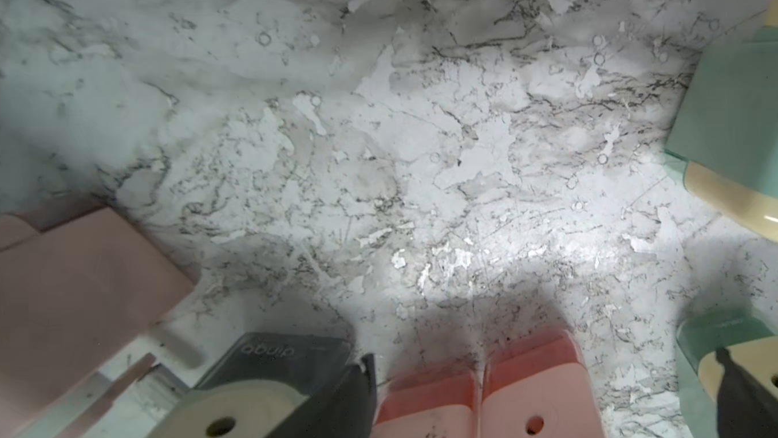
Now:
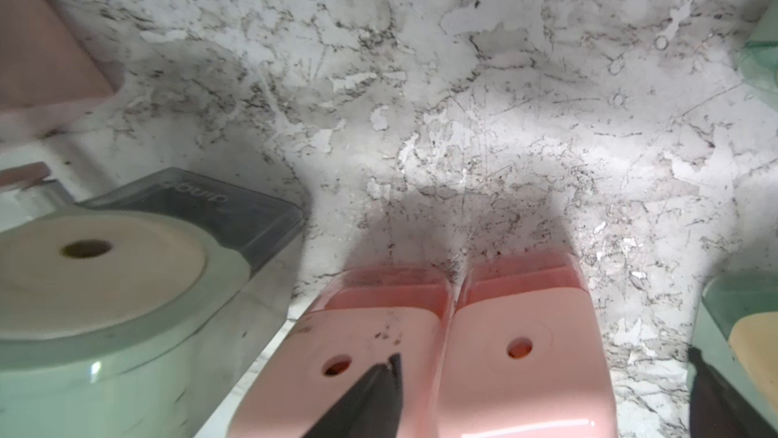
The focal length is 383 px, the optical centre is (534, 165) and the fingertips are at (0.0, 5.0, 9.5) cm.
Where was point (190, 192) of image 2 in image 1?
[266, 352]
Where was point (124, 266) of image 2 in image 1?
[249, 433]
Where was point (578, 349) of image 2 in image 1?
[578, 418]
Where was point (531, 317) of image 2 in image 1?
[539, 397]
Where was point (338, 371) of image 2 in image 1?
out of view
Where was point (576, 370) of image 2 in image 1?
[578, 435]
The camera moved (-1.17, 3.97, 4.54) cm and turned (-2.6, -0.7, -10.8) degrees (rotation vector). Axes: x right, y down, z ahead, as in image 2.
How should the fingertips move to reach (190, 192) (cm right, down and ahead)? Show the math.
In image 1: (266, 352)
Lens distortion: small, but non-square pixels can throw off triangulation
Depth ≈ 13.8 cm
Right of the camera = (x - centre x) * depth / focal length = (190 - 534) * 13.8 / 383 = -12.4 cm
Down from the camera = (y - centre y) * depth / focal length = (192 - 165) * 13.8 / 383 = 1.0 cm
From the fingertips = (right, down, depth) - fingertips = (-12.4, 1.0, 13.8) - (0.0, 5.0, 9.5) = (-12.4, -4.0, 4.3) cm
Would the fingertips close on that exact spot? no
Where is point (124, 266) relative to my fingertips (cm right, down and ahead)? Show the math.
In image 1: (249, 433)
Lens distortion: small
Corrected for the turn = (249, 433) rotated by (2.6, 0.7, 10.8) degrees = (222, 351)
Disparity in x = 222 - 124 = 98 px
Pixels from centre = 222 - 534 = -312 px
Depth = (focal length * move right - pixels from centre * move ahead) / disparity = (383 * (-1.17) - (-312) * 4.54) / 98 = (-448.11 - (-1416.48)) / 98 = 968.37 / 98 = 9.9 cm
Right of the camera ≈ -10.7 cm
Down from the camera ≈ 2.4 cm
From the fingertips = (right, down, depth) - fingertips = (-10.7, 2.4, 9.9) - (0.0, 5.0, 9.5) = (-10.7, -2.6, 0.4) cm
Would the fingertips close on that exact spot? no
